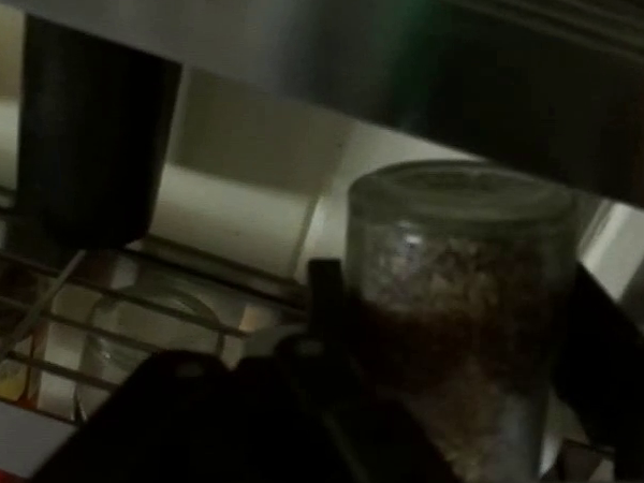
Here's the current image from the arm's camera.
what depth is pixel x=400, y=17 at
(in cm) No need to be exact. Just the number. 13
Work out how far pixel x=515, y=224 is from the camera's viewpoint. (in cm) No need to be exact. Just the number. 14
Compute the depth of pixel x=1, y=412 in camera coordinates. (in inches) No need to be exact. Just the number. 7
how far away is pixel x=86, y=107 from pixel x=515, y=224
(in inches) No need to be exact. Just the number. 4
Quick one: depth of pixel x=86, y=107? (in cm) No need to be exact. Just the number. 18
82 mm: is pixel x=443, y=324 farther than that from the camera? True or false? True
